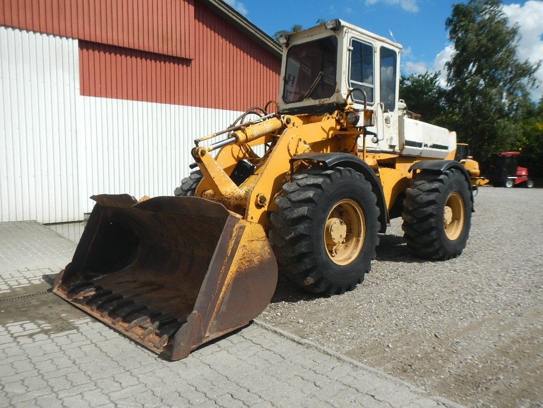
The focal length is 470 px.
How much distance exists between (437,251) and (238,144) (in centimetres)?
325

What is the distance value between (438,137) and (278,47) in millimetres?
6580

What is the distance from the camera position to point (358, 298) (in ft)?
16.3

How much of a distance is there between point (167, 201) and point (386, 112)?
11.8 feet

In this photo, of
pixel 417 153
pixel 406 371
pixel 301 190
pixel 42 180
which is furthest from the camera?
pixel 42 180

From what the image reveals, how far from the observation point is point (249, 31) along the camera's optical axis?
1227 centimetres

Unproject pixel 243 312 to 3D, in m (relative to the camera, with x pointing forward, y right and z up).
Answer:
(3.78, -0.23, -0.88)

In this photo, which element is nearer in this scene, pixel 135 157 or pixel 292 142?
pixel 292 142

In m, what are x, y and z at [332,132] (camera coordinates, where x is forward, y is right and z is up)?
(5.70, 0.74, 0.87)

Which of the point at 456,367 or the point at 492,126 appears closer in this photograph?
the point at 456,367

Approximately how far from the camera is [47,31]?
938cm

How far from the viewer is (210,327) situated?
3.56 m

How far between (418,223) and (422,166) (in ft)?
2.87

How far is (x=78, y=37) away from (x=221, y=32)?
12.1ft

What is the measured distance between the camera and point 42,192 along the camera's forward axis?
952 cm

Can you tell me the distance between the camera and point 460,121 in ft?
100

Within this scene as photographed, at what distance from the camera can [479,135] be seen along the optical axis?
30.6 metres

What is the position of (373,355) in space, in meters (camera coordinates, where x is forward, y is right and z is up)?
(3.63, 0.79, -1.17)

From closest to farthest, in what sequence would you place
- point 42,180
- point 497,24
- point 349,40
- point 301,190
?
point 301,190 < point 349,40 < point 42,180 < point 497,24

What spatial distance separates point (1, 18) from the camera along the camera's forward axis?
349 inches

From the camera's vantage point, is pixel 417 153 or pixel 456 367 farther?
pixel 417 153

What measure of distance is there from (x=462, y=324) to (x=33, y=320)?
399 cm

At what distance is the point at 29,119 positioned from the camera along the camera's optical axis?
932 cm
